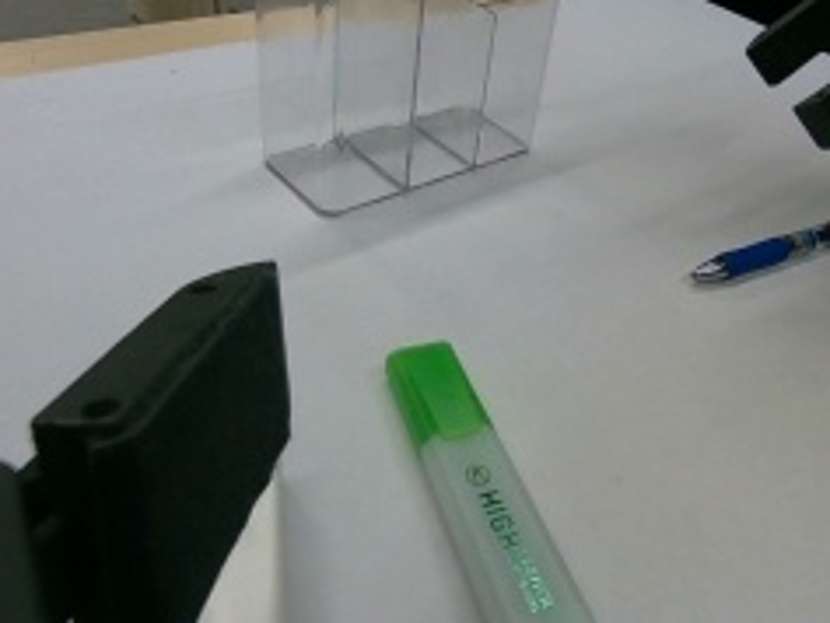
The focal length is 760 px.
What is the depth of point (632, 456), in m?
0.250
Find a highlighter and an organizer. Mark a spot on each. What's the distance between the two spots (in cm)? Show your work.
Highlighter: at (534, 607), depth ≈ 18.8 cm
Organizer: at (404, 22), depth ≈ 29.9 cm
Offset in the image plane ≈ 18.5 cm
Depth offset = 29.9 − 18.8 = 11.1 cm
Distance = √(offset in the image plane² + depth offset²) = √(18.5² + 11.1²) = 21.6 cm
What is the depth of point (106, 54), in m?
0.474
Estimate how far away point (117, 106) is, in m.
0.381
